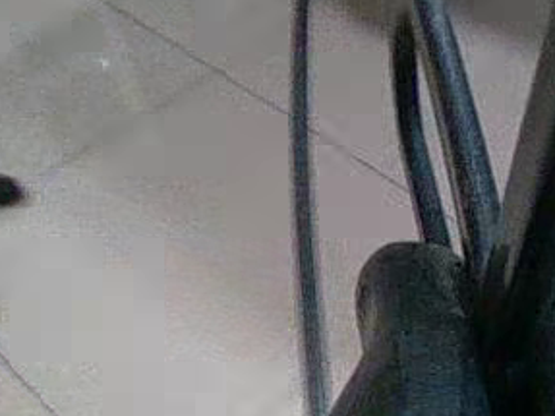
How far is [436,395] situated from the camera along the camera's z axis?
0.212 feet

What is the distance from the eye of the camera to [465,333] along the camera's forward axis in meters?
0.07

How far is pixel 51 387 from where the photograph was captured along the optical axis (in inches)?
40.33

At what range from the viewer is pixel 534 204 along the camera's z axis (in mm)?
59

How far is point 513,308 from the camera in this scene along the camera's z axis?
0.215 ft

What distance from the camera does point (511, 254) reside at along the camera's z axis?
6.3 cm

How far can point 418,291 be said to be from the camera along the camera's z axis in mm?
76
